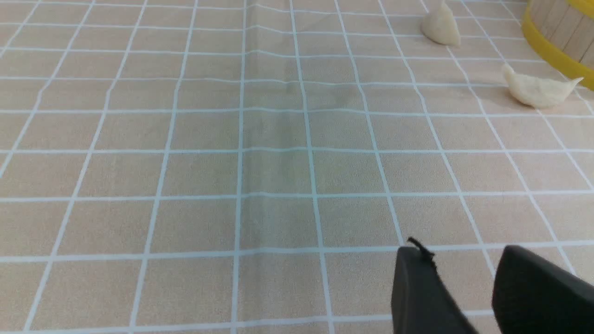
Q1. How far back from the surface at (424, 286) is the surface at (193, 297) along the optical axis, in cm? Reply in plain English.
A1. 12.2 cm behind.

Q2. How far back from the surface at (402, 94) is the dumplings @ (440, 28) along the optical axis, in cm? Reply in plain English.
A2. 7.6 cm behind.

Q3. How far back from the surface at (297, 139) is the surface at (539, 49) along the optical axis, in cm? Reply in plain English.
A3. 10.7 cm behind.

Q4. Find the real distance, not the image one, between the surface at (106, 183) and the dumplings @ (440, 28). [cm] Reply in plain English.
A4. 33.8 cm

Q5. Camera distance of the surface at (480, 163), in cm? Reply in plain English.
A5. 29.4 cm from the camera.

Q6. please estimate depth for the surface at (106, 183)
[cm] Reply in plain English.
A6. Approximately 25.7 cm.

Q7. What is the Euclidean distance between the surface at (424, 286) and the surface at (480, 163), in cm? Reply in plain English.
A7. Around 23.0 cm, point to point.

